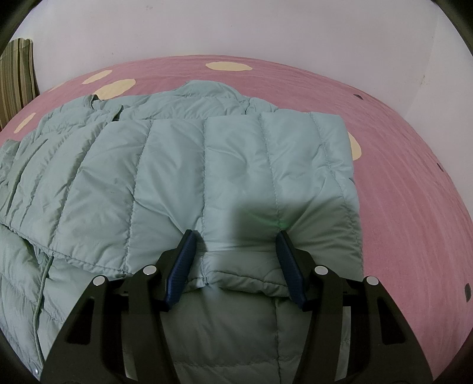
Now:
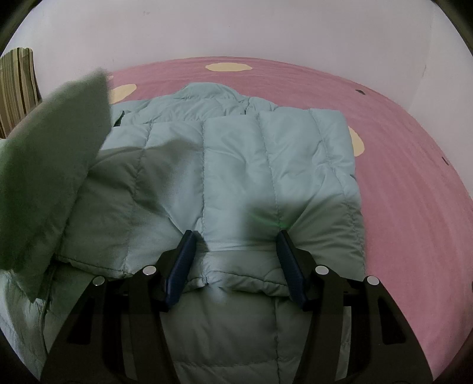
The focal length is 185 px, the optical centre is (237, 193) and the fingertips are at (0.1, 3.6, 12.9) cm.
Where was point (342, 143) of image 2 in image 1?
[341, 147]
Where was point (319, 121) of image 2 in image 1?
[320, 125]
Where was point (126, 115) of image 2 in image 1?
[125, 110]
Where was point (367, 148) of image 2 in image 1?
[363, 153]
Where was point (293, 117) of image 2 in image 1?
[294, 119]
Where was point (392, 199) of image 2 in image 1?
[387, 205]
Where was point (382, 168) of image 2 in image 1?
[378, 174]
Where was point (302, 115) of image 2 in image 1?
[303, 118]
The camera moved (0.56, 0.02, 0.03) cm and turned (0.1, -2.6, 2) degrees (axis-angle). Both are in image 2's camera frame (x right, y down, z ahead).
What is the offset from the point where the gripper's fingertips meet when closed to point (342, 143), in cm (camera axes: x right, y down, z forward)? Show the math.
Match in image 1: (341, 147)
Lens distortion: too large to triangulate
Estimated depth ≈ 13.8 cm
Right of the camera ≈ 9.1 cm
Down from the camera ≈ -4.3 cm
From the fingertips = (right, down, depth) - fingertips = (9.1, -4.3, 13.8) - (0.1, 3.6, 12.9) = (9.0, -7.9, 0.9) cm
Between the fingers? no
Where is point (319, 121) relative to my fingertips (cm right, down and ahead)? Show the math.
Match in image 1: (320, 125)
Lens distortion: too large to triangulate
Estimated depth ≈ 15.4 cm
Right of the camera ≈ 7.8 cm
Down from the camera ≈ -6.8 cm
From the fingertips = (right, down, depth) - fingertips = (7.8, -6.8, 15.4) - (0.1, 3.6, 12.9) = (7.7, -10.4, 2.5) cm
Between the fingers? no
